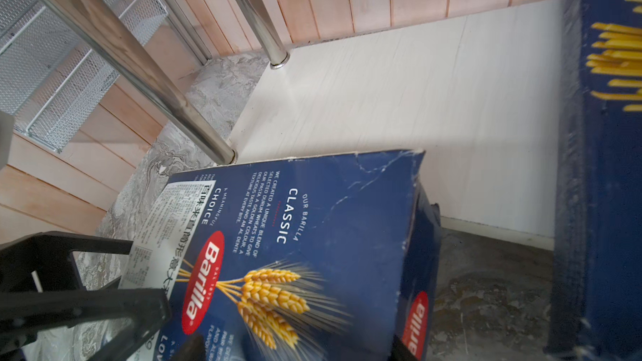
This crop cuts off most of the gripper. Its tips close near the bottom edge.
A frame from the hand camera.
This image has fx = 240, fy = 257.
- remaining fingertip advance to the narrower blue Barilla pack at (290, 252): 2.7 centimeters
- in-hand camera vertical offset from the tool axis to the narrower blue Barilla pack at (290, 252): Up: 2.2 centimeters
